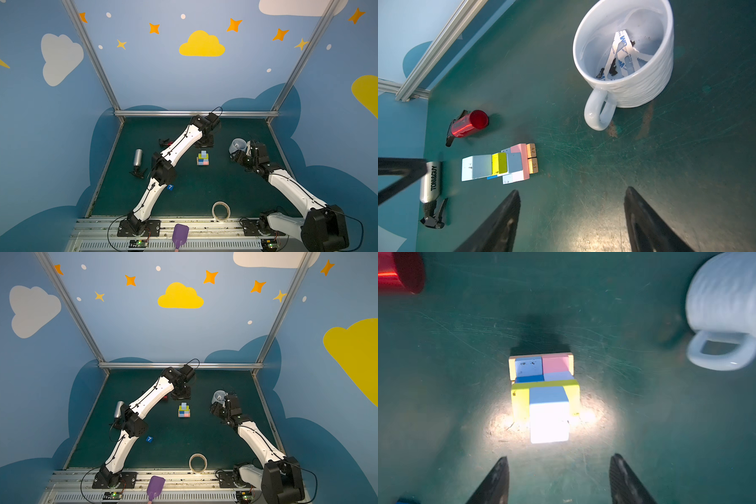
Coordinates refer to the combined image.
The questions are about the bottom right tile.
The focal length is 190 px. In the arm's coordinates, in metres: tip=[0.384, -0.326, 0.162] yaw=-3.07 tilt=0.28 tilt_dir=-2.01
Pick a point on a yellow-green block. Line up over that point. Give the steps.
Yellow-green block: pixel (520, 400)
Where the gripper would land: (547, 413)
Gap right in the picture ≈ -0.021 m
Gap up in the picture ≈ -0.001 m
Picture right, in the arm's axes = (cos(yaw), sin(yaw)) = (cos(-3.07), sin(-3.07)) = (-0.997, -0.072)
Picture up, in the arm's axes = (-sin(yaw), cos(yaw)) = (0.072, -0.997)
Move = gap right × picture right + gap up × picture up = -0.021 × (-0.997, -0.072) + (-0.001) × (0.072, -0.997) = (0.021, 0.003) m
New position = tip + move = (0.384, -0.326) + (0.021, 0.003) = (0.405, -0.323) m
Distance to move = √(0.021² + 0.003²) = 0.021 m
Lined up before the move (within 0.02 m)? 0.021 ≥ 0.02, so no
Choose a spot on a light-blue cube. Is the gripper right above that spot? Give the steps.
Light-blue cube: pixel (549, 400)
Where the gripper would land: (547, 413)
Gap right in the picture ≈ 0.002 m
Gap up in the picture ≈ 0.008 m
Picture right, in the arm's axes = (cos(yaw), sin(yaw)) = (cos(-3.07), sin(-3.07)) = (-0.997, -0.072)
Picture up, in the arm's axes = (-sin(yaw), cos(yaw)) = (0.072, -0.997)
Move = gap right × picture right + gap up × picture up = 0.002 × (-0.997, -0.072) + 0.008 × (0.072, -0.997) = (-0.001, -0.008) m
New position = tip + move = (0.384, -0.326) + (-0.001, -0.008) = (0.383, -0.334) m
Distance to move = √((-0.001)² + (-0.008)²) = 0.008 m
Lined up (within 0.02 m)? 0.008 < 0.02, so yes
